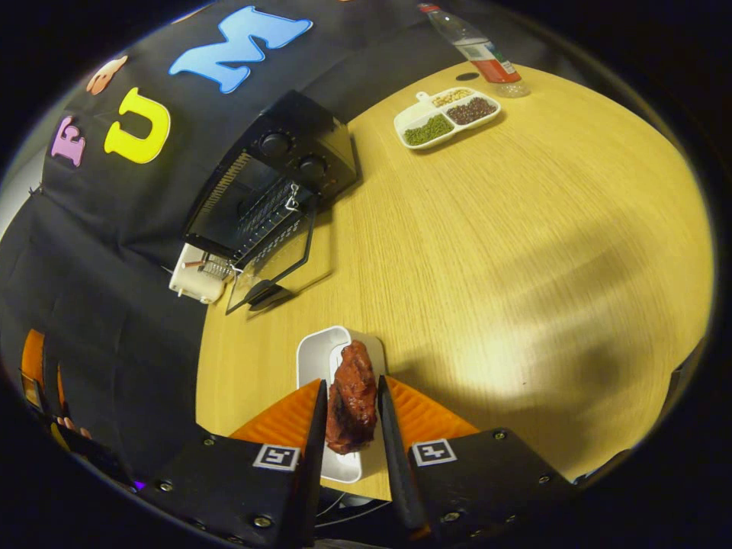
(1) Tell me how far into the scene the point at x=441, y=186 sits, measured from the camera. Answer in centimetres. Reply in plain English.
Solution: Maybe 23.2 centimetres.
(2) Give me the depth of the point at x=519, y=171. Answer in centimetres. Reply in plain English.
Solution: It's about 17.2 centimetres away.
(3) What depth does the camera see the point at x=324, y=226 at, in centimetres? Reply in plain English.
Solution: The point at x=324, y=226 sits about 36.0 centimetres away.
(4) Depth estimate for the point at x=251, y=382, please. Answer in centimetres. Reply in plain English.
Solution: It's 33.1 centimetres away.
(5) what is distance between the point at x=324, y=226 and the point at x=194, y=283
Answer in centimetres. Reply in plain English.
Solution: Best guess: 47.8 centimetres.
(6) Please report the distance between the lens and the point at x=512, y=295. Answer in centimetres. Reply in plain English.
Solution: The point at x=512, y=295 sits about 14.7 centimetres away.
